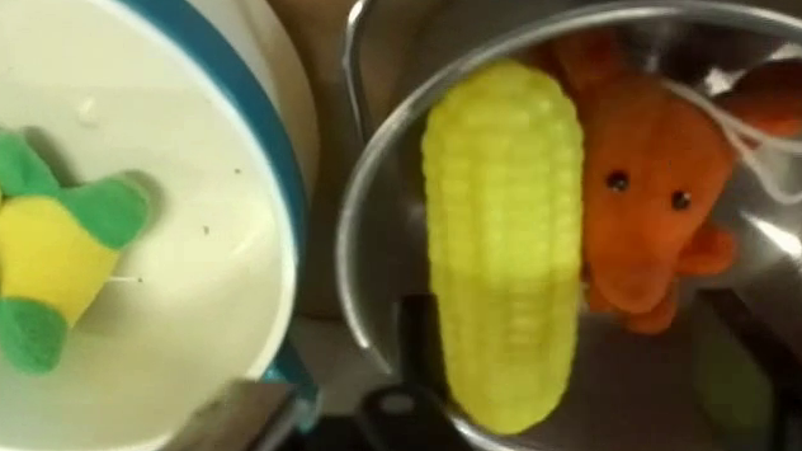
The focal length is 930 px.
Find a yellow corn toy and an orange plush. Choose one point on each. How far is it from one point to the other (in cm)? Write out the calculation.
Yellow corn toy: at (504, 145), depth ≈ 17.7 cm
Orange plush: at (661, 158), depth ≈ 19.7 cm
Difference across the image ≈ 3.5 cm
Depth difference = 19.7 - 17.7 = 2.0 cm
Distance = sqrt(difference across the image^2 + depth difference^2) = sqrt(3.5^2 + 2.0^2) = 4.0 cm
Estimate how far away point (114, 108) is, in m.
0.23
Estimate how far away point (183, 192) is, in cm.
24.2
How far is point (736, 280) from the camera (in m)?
0.22
